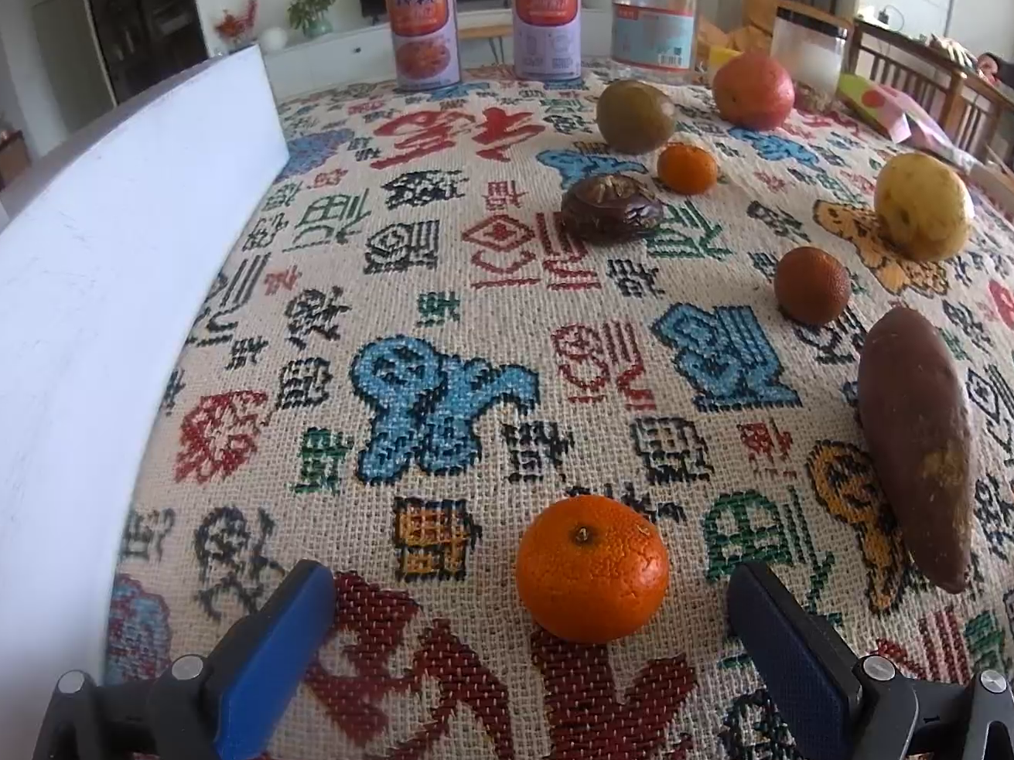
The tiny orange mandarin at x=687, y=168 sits 8.2 inches from the camera.
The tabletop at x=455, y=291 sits 6.8 inches from the camera.
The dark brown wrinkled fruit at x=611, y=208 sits 6.9 inches from the camera.
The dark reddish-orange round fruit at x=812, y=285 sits 5.8 inches from the camera.
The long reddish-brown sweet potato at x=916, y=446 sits 3.9 inches from the camera.
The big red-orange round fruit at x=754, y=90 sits 10.1 inches from the camera.
